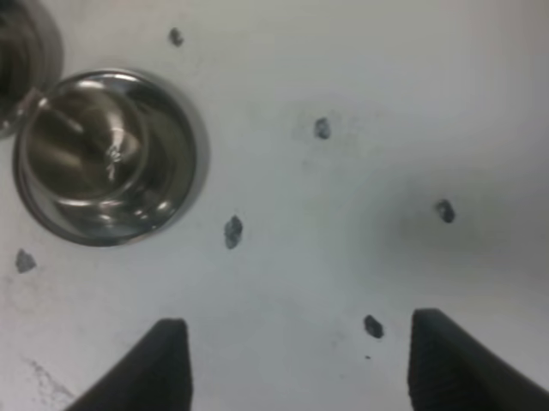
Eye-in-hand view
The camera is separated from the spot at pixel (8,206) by 27.6 cm.
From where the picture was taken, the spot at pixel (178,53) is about 29.0 cm away.
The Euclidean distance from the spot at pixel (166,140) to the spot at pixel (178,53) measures 5.2 cm.
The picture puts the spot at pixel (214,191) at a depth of 27.9 cm.
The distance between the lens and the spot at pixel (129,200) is 26.8 cm.
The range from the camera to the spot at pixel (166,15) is 29.3 cm.
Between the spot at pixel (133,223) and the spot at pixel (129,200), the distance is 1.2 cm.
